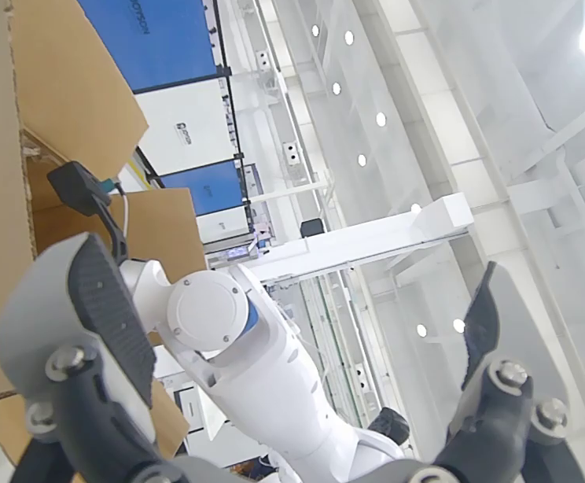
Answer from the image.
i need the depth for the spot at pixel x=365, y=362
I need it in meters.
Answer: 6.92 m
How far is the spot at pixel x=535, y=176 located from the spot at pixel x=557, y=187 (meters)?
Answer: 0.31 m
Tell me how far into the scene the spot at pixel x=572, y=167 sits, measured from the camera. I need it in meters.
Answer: 4.17 m
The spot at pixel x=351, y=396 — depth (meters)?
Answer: 6.91 m
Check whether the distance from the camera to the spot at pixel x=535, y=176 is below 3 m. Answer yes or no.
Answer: No
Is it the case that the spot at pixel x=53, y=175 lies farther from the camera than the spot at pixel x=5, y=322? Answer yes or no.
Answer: Yes
